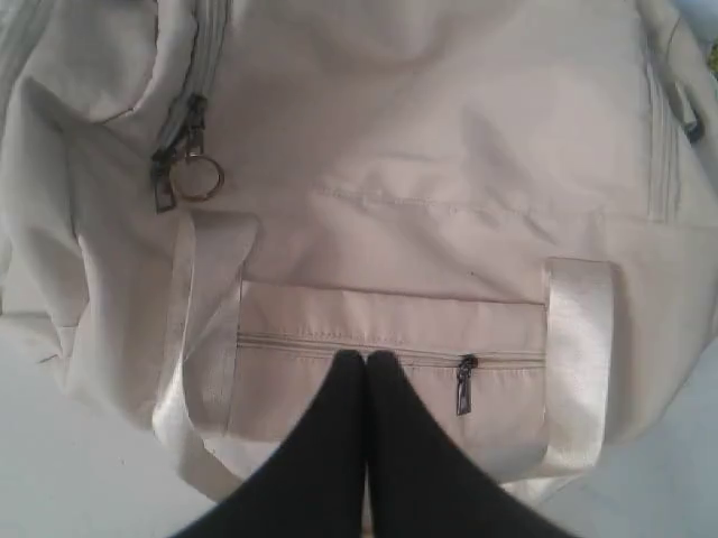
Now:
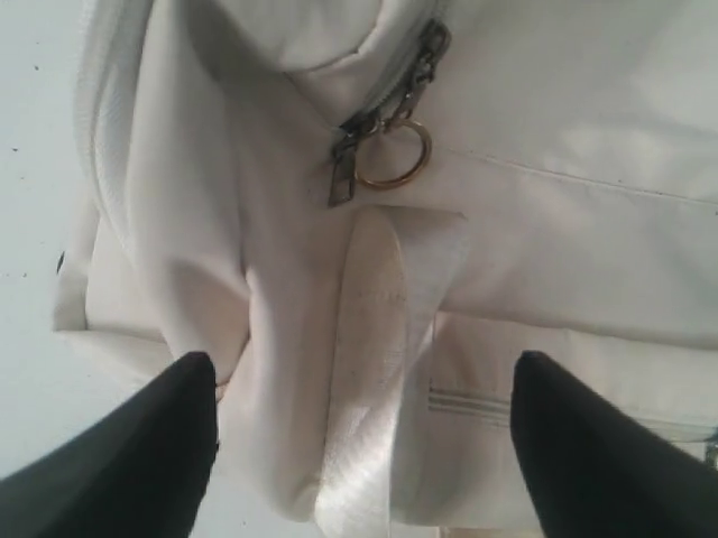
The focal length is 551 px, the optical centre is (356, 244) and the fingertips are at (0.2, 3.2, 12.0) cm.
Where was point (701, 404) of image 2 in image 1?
[445, 337]
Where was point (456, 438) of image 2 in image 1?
[258, 363]
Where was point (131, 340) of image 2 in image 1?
[34, 319]
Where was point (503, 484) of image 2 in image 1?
[297, 399]
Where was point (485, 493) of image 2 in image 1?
[284, 403]
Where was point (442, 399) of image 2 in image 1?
[248, 339]
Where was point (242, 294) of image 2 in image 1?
[77, 251]
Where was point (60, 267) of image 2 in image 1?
out of view
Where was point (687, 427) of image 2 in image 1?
[440, 355]
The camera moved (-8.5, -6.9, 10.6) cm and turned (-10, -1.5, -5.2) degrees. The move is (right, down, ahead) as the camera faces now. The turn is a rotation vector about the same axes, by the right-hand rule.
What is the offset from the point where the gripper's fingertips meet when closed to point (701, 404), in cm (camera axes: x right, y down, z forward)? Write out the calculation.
Same point in image 1: (445, 337)
Lens distortion: small
Corrected for the turn = (445, 337) rotated by (10, 1.5, 5.2) degrees = (454, 248)
Disparity in x = 454 - 701 = -247 px
Pixels from centre = 454 - 356 = 98 px
Depth = (focal length · move right - pixels from centre · move ahead) / disparity = (551 · (-8.5) - 98 · 10.6) / (-247) = (-4683.5 - 1038.8) / (-247) = -5722.3 / (-247) = 23.2 cm
Right of the camera ≈ 14.3 cm
Down from the camera ≈ 6.7 cm
From the fingertips = (right, down, depth) - fingertips = (14.3, 6.7, 23.2) - (0.2, 3.2, 12.0) = (14.1, 3.5, 11.2) cm
Between the fingers? no
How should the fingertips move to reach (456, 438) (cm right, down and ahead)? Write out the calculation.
Same point in image 1: (258, 363)
Lens distortion: small
Corrected for the turn = (258, 363) rotated by (10, 1.5, 5.2) degrees = (269, 256)
Disparity in x = 269 - 456 = -187 px
Pixels from centre = 269 - 356 = -87 px
Depth = (focal length · move right - pixels from centre · move ahead) / disparity = (551 · (-8.5) - (-87) · 10.6) / (-187) = (-4683.5 - (-922.2)) / (-187) = -3761.3 / (-187) = 20.1 cm
Right of the camera = (x - centre x) · depth / focal length = (456 - 356) · 20.1 / 551 = 3.6 cm
Down from the camera = (y - centre y) · depth / focal length = (438 - 244) · 20.1 / 551 = 7.1 cm
From the fingertips = (right, down, depth) - fingertips = (3.6, 7.1, 20.1) - (0.2, 3.2, 12.0) = (3.4, 3.9, 8.1) cm
Between the fingers? no
